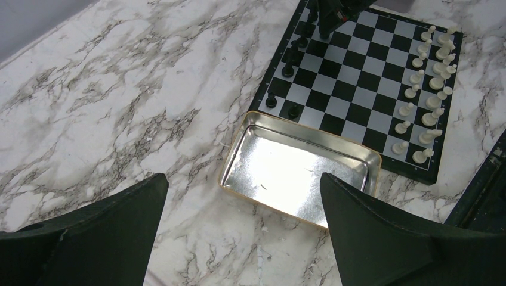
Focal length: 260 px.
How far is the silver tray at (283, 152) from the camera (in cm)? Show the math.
Real size ≈ 12.3 cm
Opposite edges: (285, 213), (318, 130)
Apparent size = √((318 − 285)² + (213 − 130)²) = 89 px
Depth = focal length × real size / apparent size = 260 × 12.3 / 89 = 35.9 cm
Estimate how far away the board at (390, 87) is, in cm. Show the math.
Real size ≈ 28.6 cm
Opposite edges: (281, 40), (449, 113)
Apparent size = √((449 − 281)² + (113 − 40)²) = 183 px
Depth = focal length × real size / apparent size = 260 × 28.6 / 183 = 40.6 cm
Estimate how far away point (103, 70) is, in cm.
44.8
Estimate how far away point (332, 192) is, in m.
0.13
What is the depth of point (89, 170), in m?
0.39
